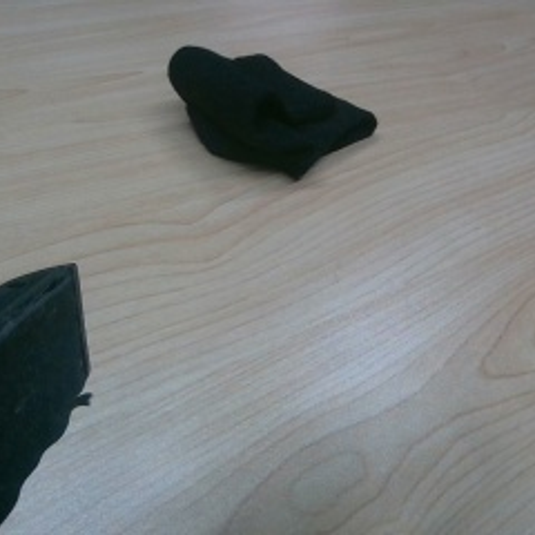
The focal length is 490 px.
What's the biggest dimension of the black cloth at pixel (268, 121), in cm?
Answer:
9.5 cm
